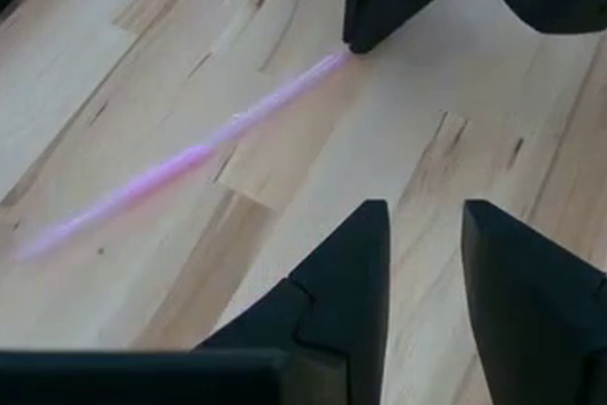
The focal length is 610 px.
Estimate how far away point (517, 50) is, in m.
0.31
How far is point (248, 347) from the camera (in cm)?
5.8
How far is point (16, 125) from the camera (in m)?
0.32
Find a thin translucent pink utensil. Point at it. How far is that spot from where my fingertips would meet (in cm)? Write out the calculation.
Where the fingertips would meet: pixel (429, 232), depth ≈ 11.0 cm
Thin translucent pink utensil: pixel (190, 158), depth ≈ 29.9 cm
Ahead = object depth - fingertip depth = 29.9 - 11.0 = 18.9 cm
Right of the fingertips ≈ -10.0 cm
Down from the fingertips ≈ -0.3 cm
Straight-line distance = sqrt(ahead^2 + right^2 + down^2) = sqrt(18.9^2 + (-10.0)^2 + (-0.3)^2) = 21.4 cm
